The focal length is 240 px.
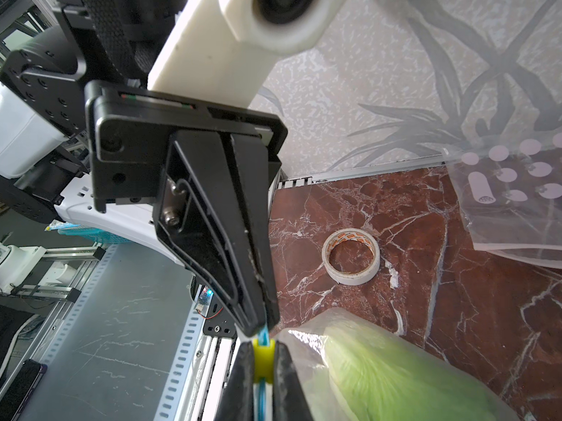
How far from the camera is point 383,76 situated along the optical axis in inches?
18.93

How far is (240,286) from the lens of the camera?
0.098 meters

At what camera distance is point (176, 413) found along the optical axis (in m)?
0.368

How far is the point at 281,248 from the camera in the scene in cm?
50.1

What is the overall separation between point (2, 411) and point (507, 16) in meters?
1.127

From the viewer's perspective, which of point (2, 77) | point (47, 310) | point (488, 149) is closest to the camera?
point (2, 77)

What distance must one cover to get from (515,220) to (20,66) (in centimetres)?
57.6

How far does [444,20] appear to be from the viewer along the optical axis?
1.355 feet

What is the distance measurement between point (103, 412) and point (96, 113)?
54.4 centimetres

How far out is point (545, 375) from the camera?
29.4 centimetres

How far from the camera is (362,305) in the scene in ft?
1.282

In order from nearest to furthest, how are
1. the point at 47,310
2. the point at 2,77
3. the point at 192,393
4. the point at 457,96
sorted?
1. the point at 2,77
2. the point at 192,393
3. the point at 457,96
4. the point at 47,310

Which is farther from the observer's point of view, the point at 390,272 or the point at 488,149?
the point at 488,149

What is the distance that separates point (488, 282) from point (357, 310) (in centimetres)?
17.9

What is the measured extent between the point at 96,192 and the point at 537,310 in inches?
18.86

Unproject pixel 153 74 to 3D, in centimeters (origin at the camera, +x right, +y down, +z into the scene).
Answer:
(-5.9, -5.9, 10.9)

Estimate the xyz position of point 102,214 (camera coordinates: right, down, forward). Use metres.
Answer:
(-0.253, 0.006, 0.321)

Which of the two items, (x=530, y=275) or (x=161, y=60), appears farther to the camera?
(x=530, y=275)

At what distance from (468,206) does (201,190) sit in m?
0.465

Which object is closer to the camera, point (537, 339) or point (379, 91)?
point (537, 339)

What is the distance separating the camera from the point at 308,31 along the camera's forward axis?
3.62 inches

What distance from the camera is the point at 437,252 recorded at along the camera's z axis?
0.407 m

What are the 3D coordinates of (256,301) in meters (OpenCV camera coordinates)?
(-0.010, 0.033, 0.093)
